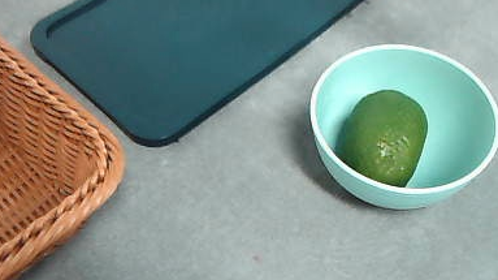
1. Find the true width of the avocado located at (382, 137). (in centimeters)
Close to 5.2 centimetres.
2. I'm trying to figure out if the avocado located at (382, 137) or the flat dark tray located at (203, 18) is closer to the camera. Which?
The avocado, I think.
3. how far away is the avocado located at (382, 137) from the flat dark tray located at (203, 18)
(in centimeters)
20.3 centimetres
